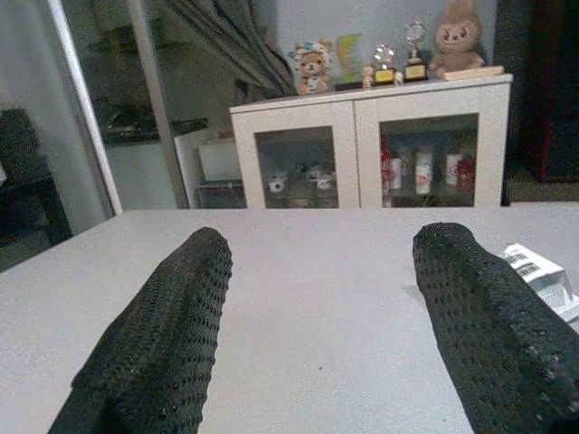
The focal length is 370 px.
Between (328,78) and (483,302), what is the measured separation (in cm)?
117.1

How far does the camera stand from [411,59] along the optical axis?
1.089 m

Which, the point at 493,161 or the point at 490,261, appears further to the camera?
the point at 493,161

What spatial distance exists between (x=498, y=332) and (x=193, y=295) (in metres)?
0.056

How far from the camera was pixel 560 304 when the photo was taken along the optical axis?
31.7 cm

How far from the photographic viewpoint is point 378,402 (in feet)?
0.846

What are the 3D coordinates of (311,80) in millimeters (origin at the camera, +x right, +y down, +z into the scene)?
(59, -430, 1147)

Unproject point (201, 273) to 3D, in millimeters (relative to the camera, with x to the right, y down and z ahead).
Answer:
(-19, 12, 78)

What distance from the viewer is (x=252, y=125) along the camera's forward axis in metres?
1.014

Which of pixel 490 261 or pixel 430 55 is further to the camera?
pixel 430 55

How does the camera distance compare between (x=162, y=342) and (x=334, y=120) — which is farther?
(x=334, y=120)

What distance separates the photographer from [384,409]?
0.253 meters

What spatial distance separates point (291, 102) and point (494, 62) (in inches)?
24.44

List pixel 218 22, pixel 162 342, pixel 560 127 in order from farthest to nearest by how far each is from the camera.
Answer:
pixel 218 22 > pixel 560 127 > pixel 162 342

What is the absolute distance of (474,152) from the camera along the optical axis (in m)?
0.904

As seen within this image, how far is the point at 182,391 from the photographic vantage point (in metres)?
0.066

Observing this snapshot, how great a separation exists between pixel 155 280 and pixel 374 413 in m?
0.230

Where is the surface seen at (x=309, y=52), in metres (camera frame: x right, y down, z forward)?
(0.052, -0.505, 1.117)

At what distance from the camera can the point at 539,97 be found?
0.881m

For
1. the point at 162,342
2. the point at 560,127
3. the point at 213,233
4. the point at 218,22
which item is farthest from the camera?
the point at 218,22

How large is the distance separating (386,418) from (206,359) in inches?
8.34

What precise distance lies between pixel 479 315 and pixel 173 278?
60 millimetres

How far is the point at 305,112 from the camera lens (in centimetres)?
96.8
